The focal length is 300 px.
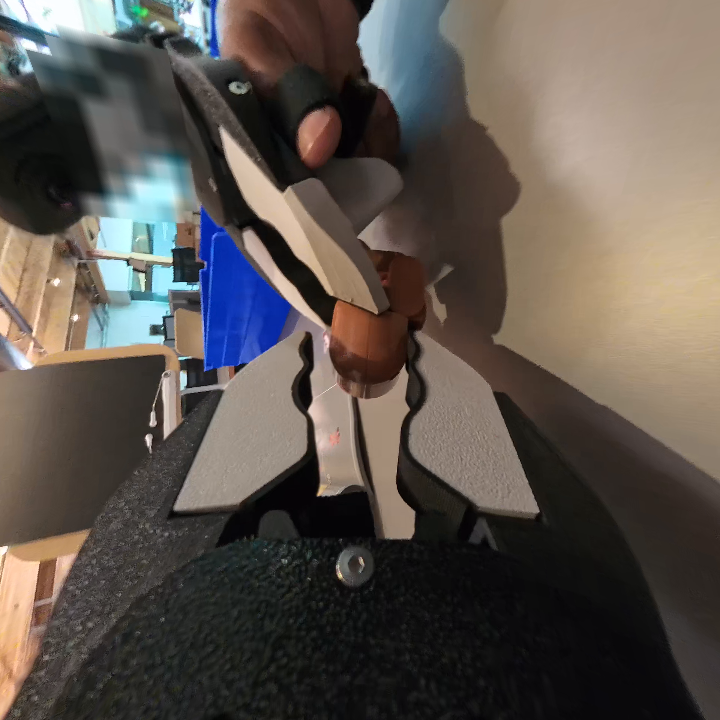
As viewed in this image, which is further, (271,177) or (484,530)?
(271,177)

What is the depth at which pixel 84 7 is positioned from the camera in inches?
155.15

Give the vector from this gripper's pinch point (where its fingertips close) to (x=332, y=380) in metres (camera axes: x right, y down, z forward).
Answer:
(-0.027, 0.031, 0.153)

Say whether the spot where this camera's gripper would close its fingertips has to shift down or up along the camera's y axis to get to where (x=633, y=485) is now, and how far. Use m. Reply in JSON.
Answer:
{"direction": "down", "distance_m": 0.052}

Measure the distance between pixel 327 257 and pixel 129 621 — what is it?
107 millimetres

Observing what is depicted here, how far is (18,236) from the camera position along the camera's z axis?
15.434 feet

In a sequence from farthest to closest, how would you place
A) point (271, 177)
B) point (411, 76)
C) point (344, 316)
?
point (411, 76), point (344, 316), point (271, 177)

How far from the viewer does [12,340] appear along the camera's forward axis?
169.42 inches

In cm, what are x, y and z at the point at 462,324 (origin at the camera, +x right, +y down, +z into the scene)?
(5.3, -1.8, 15.7)

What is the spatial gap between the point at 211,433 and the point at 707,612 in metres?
0.145

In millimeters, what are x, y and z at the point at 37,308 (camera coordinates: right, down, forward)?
(-5060, -815, 4742)

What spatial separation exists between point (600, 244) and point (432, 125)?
0.123 m

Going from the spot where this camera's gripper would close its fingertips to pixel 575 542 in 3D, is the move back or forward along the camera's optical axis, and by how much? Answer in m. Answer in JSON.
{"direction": "back", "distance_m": 0.087}

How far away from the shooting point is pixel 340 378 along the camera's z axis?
0.129 m

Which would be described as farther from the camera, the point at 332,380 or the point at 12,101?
the point at 332,380

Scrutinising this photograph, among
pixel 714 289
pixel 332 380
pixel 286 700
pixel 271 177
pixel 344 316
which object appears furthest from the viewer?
pixel 332 380

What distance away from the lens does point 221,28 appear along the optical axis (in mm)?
129

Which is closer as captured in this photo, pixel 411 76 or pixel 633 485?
pixel 633 485

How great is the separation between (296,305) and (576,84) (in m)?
0.144

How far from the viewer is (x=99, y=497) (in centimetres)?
49.3

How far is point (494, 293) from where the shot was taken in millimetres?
141

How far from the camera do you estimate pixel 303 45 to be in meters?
0.134

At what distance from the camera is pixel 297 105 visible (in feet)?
0.357

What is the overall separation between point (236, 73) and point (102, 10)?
685.1 cm

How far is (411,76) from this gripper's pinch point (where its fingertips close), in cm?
17.4

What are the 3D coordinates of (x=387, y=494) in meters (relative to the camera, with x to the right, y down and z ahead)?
(0.020, 0.098, 0.221)

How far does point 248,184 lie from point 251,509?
0.125m
